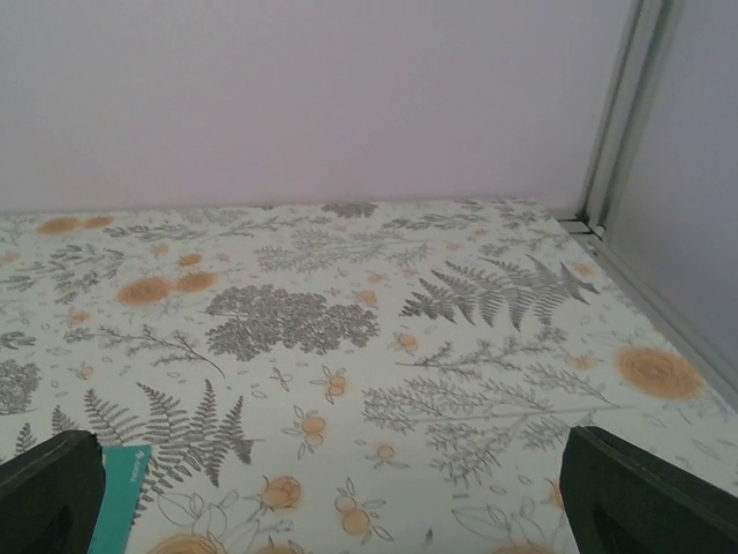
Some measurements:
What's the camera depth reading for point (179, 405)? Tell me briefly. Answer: 0.280 m from the camera.
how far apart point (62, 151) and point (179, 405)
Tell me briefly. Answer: It comes to 0.347 m.
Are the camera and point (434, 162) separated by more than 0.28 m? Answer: yep
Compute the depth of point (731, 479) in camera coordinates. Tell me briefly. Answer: About 0.253 m from the camera.
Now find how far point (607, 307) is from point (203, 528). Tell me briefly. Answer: I'd say 0.309 m.
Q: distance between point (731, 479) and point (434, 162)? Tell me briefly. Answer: About 0.361 m, straight-line.
